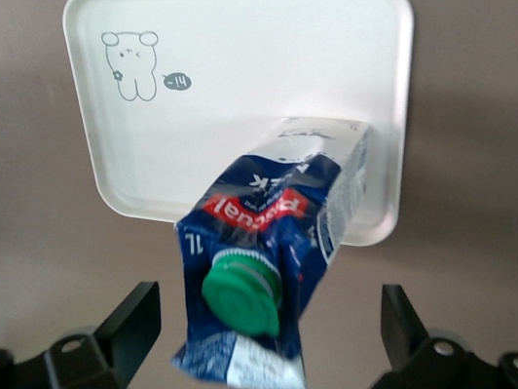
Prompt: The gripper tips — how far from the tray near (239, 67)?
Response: 21.5 cm.

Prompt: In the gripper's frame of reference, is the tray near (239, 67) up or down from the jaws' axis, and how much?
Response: Up: 11.7 cm.

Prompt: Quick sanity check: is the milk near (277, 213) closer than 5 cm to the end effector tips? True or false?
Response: True.

